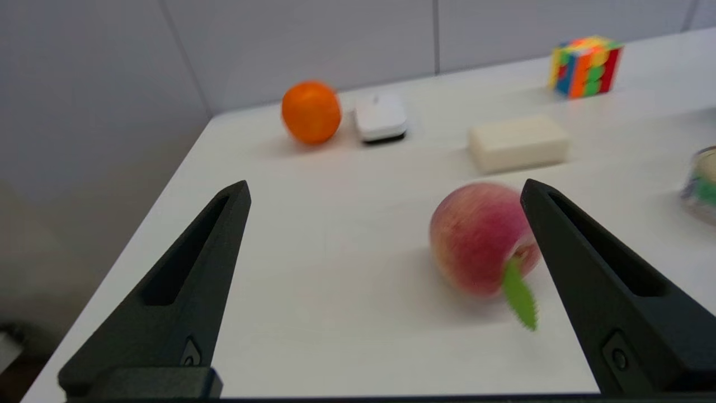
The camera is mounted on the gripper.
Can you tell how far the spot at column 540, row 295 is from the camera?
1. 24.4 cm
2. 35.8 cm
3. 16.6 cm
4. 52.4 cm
1
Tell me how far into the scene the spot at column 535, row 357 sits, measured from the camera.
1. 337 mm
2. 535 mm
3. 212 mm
3
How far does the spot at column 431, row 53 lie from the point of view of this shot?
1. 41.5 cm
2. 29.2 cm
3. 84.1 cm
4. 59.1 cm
4
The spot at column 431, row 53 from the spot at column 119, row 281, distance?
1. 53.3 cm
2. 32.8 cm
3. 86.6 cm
1
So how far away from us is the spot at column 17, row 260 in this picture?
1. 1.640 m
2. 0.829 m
2
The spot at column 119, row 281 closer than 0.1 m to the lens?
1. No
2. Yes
1
